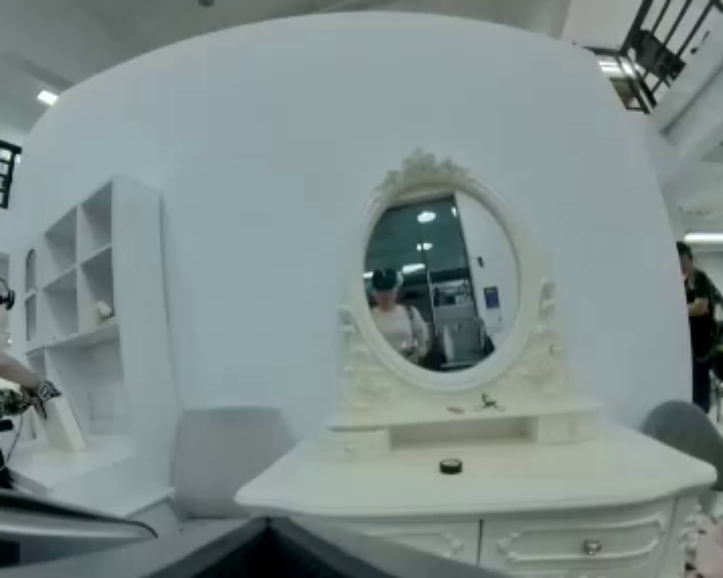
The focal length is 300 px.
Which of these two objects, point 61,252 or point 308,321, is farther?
point 61,252

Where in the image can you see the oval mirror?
(442, 284)

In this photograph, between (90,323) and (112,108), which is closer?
(90,323)

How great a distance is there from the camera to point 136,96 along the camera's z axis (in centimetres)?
144.8

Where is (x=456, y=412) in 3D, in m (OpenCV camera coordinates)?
(0.264, 0.313, 0.778)

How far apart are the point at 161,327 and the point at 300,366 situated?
0.63 meters

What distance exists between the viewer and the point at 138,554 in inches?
1.69

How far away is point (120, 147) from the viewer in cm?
138.5

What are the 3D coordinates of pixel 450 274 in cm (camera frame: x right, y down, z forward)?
(27.0, -4.7, 96.9)

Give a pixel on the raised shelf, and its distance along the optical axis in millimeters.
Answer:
[533,404], 759 millimeters

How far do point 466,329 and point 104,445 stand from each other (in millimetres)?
1463

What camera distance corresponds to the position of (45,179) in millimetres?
1574

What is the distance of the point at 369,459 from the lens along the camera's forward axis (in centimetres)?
68.0

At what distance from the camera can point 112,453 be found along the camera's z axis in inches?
30.45

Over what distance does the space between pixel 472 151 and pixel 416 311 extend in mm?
542

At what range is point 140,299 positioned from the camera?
1.00 metres

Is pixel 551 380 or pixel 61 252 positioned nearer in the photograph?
pixel 551 380

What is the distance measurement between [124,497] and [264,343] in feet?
2.53

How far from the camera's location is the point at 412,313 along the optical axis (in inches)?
37.70
